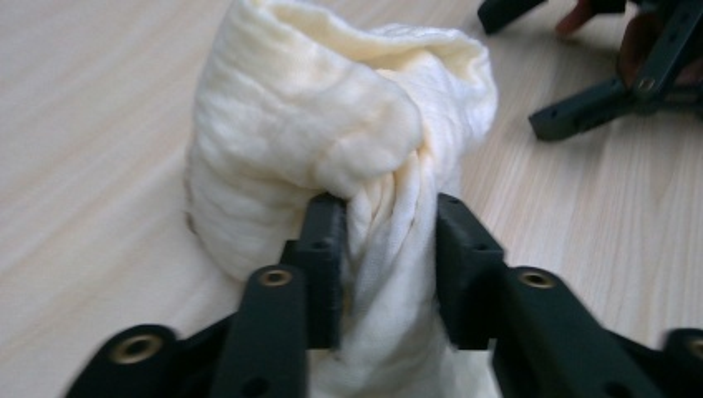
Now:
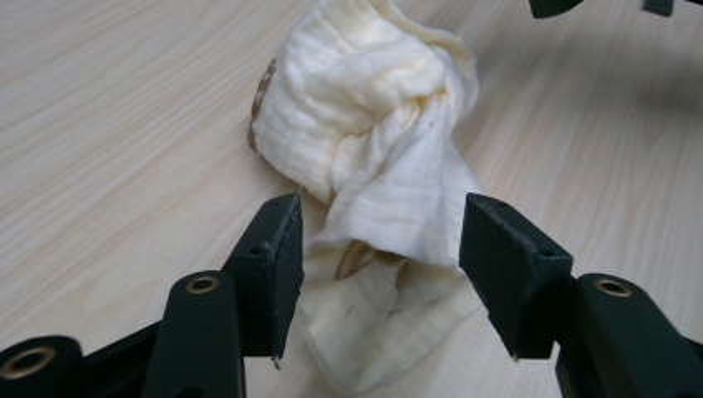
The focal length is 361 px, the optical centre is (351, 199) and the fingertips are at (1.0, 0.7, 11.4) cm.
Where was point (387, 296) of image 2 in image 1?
out of view
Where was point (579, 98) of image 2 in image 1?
[581, 140]
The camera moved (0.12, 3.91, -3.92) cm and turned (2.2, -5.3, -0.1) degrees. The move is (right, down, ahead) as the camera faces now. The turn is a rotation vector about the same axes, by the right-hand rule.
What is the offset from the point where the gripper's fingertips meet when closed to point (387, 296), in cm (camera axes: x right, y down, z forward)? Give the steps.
In image 1: out of view, so can't triangulate
Depth ~ 14.2 cm
Right of the camera = (x - centre x) * depth / focal length = (387 - 351) * 14.2 / 361 = 1.4 cm
Down from the camera = (y - centre y) * depth / focal length = (296 - 199) * 14.2 / 361 = 3.8 cm
From the fingertips = (right, down, depth) - fingertips = (1.4, 3.8, 14.2) - (1.0, 0.7, 11.4) = (0.4, 3.1, 2.8) cm
Would closing now pinch that exact spot? no
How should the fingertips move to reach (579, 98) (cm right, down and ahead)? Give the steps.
In image 1: (581, 140)
Lens distortion: small
With the camera's turn undone = (581, 140) rotated by (-2.2, 5.3, 0.1) degrees = (630, 151)
Disparity in y = 151 - 98 = 53 px
Pixels from centre = 151 - 199 = -48 px
Depth = (focal length * move down - pixels from centre * move ahead) / disparity = (361 * 3.91 - (-48) * (-3.92)) / 53 = (1411.51 - 188.16) / 53 = 1223.35 / 53 = 23.1 cm
Right of the camera ~ 14.8 cm
Down from the camera ~ -6.5 cm
From the fingertips = (right, down, depth) - fingertips = (14.8, -6.5, 23.1) - (1.0, 0.7, 11.4) = (13.8, -7.2, 11.7) cm
Would closing now pinch that exact spot? no
